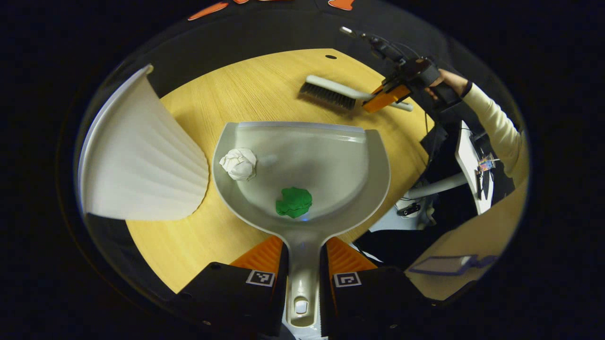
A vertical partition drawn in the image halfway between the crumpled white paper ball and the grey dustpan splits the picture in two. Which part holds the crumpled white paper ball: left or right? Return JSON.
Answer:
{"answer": "left"}
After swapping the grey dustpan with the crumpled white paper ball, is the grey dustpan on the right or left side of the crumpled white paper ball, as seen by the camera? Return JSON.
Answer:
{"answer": "left"}
